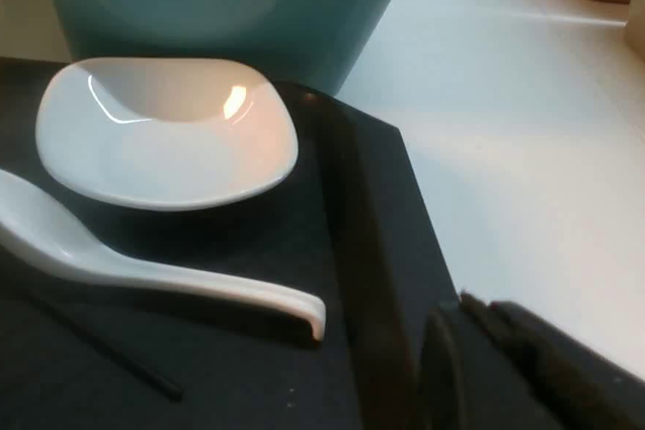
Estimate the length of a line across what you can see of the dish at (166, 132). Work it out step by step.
Actual size ≈ 12.4 cm
Edges: (36, 134), (295, 134)
Size in the image = 295 - 36 = 259 px
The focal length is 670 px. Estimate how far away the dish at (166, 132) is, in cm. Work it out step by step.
Distance = focal length · actual size / size in the image = 670 · 12.4 / 259 = 32.1 cm
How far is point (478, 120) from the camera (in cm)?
43.5
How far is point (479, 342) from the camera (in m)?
0.094
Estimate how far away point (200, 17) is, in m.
0.357
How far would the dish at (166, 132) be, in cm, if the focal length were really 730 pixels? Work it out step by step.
Distance = focal length · actual size / size in the image = 730 · 12.4 / 259 = 34.9 cm
